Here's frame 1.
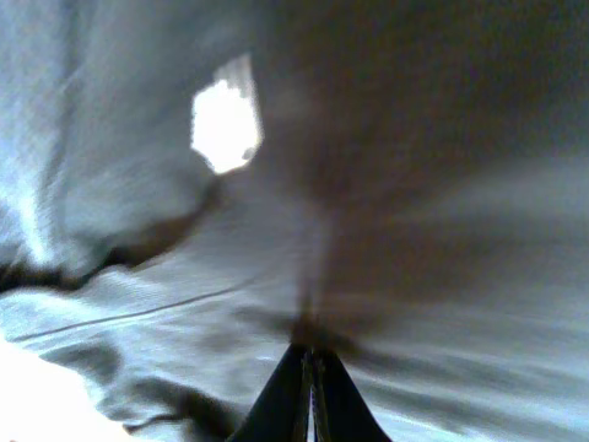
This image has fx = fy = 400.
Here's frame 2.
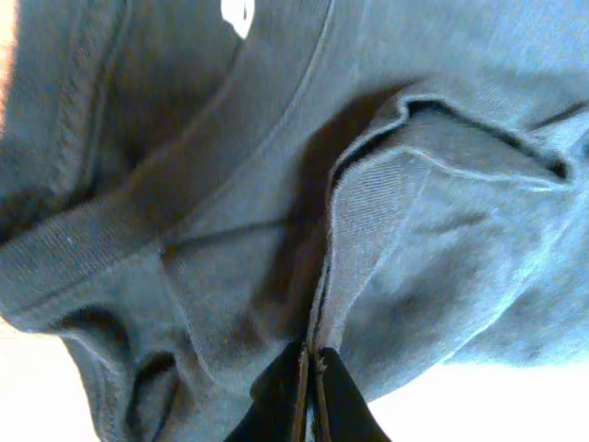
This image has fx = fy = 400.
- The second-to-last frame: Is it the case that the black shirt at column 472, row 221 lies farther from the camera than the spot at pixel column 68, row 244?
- No
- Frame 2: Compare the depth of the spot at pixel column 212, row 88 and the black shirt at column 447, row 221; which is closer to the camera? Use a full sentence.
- Of the spot at pixel column 212, row 88 and the black shirt at column 447, row 221, the shallower in depth is the spot at pixel column 212, row 88.
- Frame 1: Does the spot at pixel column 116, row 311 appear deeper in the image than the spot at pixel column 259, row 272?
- Yes
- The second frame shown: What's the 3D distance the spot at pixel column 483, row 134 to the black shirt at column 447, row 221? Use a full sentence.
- The 3D distance between the spot at pixel column 483, row 134 and the black shirt at column 447, row 221 comes to 2.9 cm.
